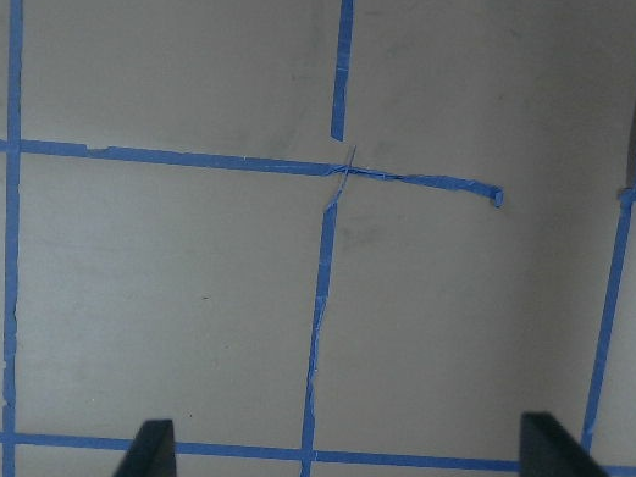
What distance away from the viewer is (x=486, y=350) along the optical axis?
18.61 inches

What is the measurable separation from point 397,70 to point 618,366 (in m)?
0.307

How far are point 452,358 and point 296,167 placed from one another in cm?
20.2

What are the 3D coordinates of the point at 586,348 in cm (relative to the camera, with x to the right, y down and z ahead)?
(22.2, 9.1, 47.8)

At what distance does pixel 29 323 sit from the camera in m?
0.444

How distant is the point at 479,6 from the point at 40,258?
386mm

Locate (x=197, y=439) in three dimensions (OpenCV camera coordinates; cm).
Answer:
(-10.0, 16.7, 47.0)

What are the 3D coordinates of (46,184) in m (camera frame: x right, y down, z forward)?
(-0.207, -0.041, 0.426)

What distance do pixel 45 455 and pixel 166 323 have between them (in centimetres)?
15.2

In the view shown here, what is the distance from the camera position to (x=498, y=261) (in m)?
0.460

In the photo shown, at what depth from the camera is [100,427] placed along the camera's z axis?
46.2 cm

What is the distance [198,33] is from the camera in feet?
1.359

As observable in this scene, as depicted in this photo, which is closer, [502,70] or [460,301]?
[502,70]

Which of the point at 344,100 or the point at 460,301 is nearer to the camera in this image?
the point at 344,100

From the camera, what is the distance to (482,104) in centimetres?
43.7

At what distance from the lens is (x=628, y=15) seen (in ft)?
1.418

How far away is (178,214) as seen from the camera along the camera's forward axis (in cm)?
43.7

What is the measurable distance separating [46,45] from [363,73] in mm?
235

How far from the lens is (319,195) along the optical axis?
44.1 cm

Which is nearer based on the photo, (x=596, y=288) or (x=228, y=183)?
(x=228, y=183)

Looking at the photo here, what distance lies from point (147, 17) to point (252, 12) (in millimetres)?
77
